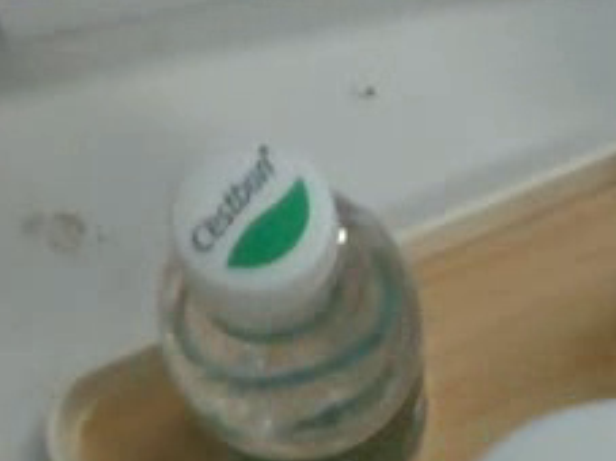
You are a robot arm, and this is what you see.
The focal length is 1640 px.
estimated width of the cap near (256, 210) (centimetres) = 3.1
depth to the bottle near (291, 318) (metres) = 0.332
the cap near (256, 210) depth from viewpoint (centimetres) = 31.1
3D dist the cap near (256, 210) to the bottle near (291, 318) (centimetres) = 3.0
